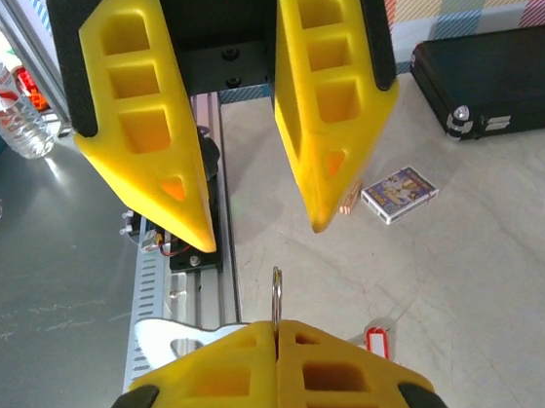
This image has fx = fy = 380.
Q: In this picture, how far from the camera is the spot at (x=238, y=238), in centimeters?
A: Around 53.2 cm.
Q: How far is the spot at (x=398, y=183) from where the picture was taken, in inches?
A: Around 21.3 in.
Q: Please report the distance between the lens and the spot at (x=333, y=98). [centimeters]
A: I'd say 9.8 cm.
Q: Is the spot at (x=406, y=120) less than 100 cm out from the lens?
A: Yes
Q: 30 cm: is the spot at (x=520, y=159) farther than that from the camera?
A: Yes
